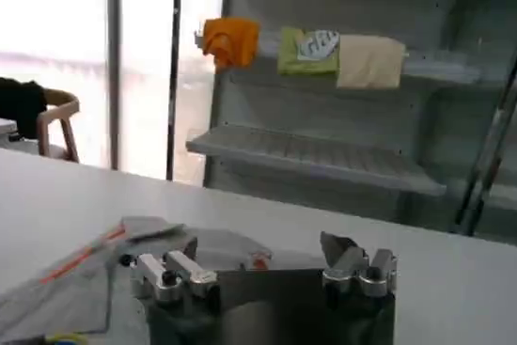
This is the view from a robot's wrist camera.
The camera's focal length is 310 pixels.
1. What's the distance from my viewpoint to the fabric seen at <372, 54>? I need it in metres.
From the lens, the fabric seen at <372, 54> is about 0.953 m away.
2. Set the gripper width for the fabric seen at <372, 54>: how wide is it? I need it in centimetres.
In reality, the fabric seen at <372, 54> is 18.8 cm wide.
